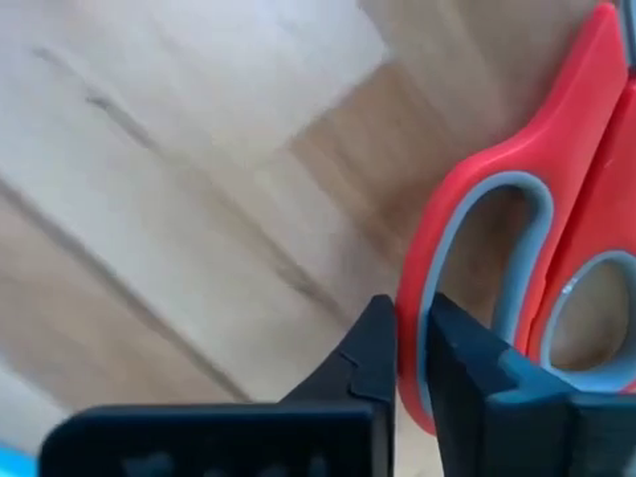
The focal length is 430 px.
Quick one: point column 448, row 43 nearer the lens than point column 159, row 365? yes
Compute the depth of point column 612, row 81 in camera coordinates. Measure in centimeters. 8.4
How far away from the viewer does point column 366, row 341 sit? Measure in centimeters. 7.8
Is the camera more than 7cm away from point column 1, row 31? yes
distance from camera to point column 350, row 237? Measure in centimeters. 10.8
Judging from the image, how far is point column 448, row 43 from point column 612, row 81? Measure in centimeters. 3.6
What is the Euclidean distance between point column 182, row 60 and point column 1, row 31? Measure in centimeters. 3.8
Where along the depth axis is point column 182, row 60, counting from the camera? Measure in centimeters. 9.8
